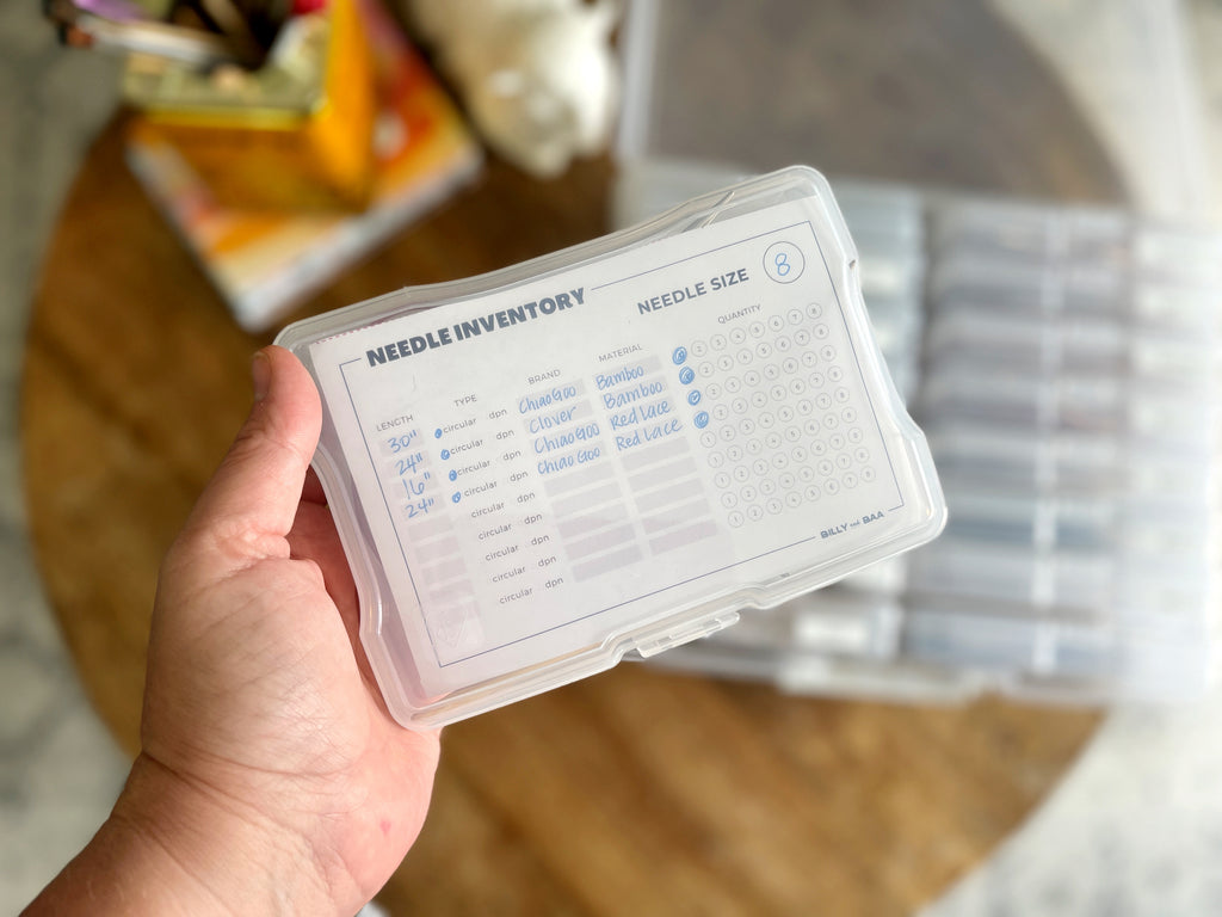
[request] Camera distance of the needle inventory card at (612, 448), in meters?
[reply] 0.335 m
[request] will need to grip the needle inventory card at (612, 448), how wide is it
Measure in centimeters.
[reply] 15.4 cm
